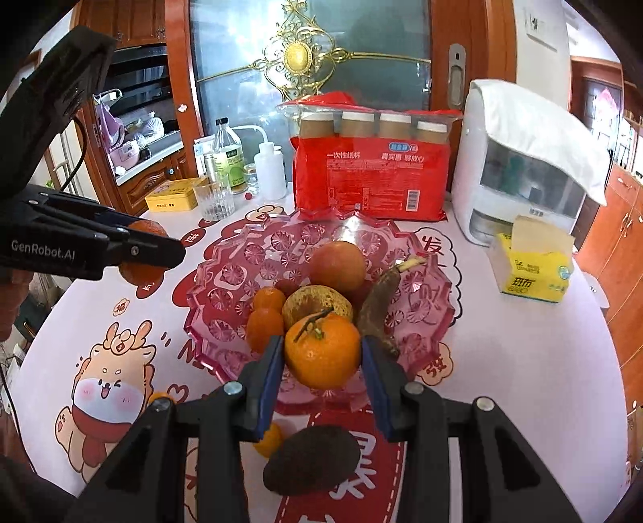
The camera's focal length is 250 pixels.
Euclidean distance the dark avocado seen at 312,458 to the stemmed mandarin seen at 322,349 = 10.4 centimetres
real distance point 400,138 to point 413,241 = 20.1 centimetres
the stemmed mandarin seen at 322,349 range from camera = 10.4 centimetres
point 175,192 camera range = 51.6 centimetres
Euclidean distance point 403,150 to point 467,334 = 29.8 centimetres
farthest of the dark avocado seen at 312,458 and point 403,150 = point 403,150
